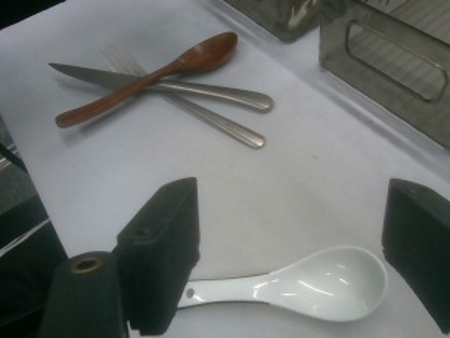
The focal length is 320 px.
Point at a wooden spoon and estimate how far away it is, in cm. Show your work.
Pixel: (211, 53)
Edge pixels: (64, 127), (236, 41)
Span in the image = √((236 − 64)² + (127 − 41)²) = 192 px
Real span ≈ 17.7 cm
Distance = focal length × real span / span in the image = 320 × 17.7 / 192 = 29.5 cm
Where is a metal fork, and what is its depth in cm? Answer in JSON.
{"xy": [120, 62], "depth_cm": 33.2}
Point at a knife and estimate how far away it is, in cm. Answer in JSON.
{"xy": [254, 99], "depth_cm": 28.2}
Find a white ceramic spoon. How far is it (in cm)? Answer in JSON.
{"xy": [331, 287], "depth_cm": 19.1}
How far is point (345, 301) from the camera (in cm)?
18.2
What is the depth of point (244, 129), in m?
0.27
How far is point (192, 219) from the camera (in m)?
0.09
